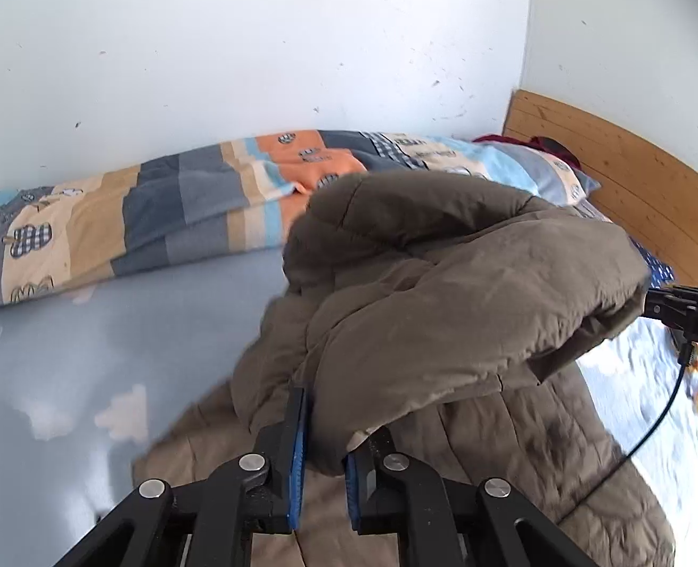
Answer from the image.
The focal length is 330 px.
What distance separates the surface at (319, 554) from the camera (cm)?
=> Its depth is about 19.1cm.
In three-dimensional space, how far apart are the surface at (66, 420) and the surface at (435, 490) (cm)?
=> Around 43.7cm, point to point.
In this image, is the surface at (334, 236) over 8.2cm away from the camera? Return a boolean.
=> true
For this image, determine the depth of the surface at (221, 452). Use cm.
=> Its depth is about 22.3cm.
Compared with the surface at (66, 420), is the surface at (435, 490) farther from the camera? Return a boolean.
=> false
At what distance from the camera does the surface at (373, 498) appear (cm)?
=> Close to 6.5cm.
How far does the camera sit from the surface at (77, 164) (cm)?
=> I'd say 67.8cm.
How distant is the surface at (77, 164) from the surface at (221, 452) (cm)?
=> The distance is about 97.4cm.
